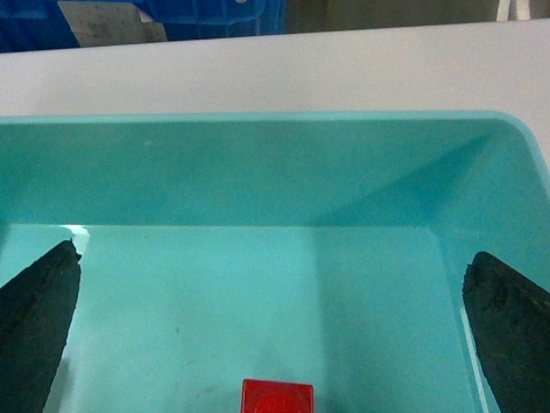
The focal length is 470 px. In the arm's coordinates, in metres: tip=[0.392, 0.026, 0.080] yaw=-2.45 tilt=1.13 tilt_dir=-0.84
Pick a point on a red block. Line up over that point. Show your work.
Red block: pixel (277, 401)
Going straight down, the gripper lands at: (275, 382)
Gap right in the picture ≈ 0.001 m
Gap up in the picture ≈ -0.015 m
Picture right, in the arm's axes = (cos(yaw), sin(yaw)) = (cos(-2.45), sin(-2.45)) = (-0.770, -0.638)
Picture up, in the arm's axes = (-sin(yaw), cos(yaw)) = (0.638, -0.770)
Move = gap right · picture right + gap up · picture up = 0.001 · (-0.770, -0.638) + (-0.015) · (0.638, -0.770) = (-0.010, 0.011) m
New position = tip + move = (0.392, 0.026) + (-0.010, 0.011) = (0.382, 0.037) m
Distance to move = √((-0.010)² + 0.011²) = 0.015 m
Lined up before moving (within 0.02 m)? 0.015 < 0.02, so yes
